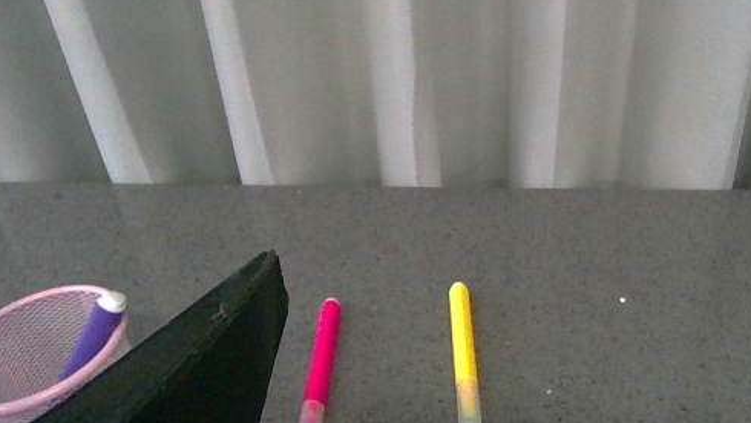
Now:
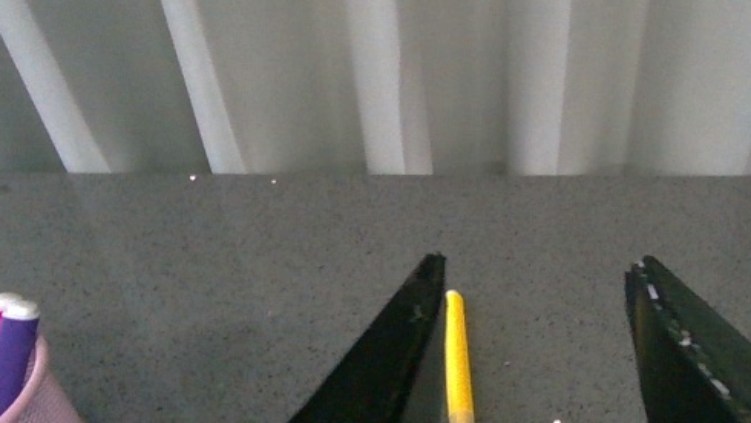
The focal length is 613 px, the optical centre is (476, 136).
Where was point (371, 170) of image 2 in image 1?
[386, 183]
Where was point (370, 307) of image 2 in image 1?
[386, 297]
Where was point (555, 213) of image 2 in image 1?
[551, 220]
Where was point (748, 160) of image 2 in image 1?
[726, 174]
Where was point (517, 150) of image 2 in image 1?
[517, 164]
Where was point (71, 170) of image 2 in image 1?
[116, 181]
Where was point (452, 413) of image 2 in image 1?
[459, 380]
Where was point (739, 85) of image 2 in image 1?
[715, 106]
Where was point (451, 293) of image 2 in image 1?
[456, 285]
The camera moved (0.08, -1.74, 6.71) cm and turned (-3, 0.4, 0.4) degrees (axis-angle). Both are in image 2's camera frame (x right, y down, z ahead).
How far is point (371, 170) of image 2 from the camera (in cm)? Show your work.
Match in image 1: (386, 183)
Lens distortion: small
Corrected for the turn = (386, 183) rotated by (3, -0.4, -0.4) degrees = (382, 151)
Disparity in y = 151 − 170 = -19 px
Pixels from centre = 151 − 136 = 15 px
Depth = (focal length × move down − pixels from centre × move ahead) / disparity = (613 × (-1.74) − 15 × 6.71) / (-19) = (-1066.62 − 100.65) / (-19) = -1167.27 / (-19) = 61.4 cm
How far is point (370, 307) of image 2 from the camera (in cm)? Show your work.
Match in image 1: (386, 297)
Lens distortion: small
Corrected for the turn = (386, 297) rotated by (3, -0.4, -0.4) degrees = (384, 264)
Disparity in y = 264 − 307 = -43 px
Pixels from centre = 264 − 136 = 128 px
Depth = (focal length × move down − pixels from centre × move ahead) / disparity = (613 × (-1.74) − 128 × 6.71) / (-43) = (-1066.62 − 858.88) / (-43) = -1925.5 / (-43) = 44.8 cm
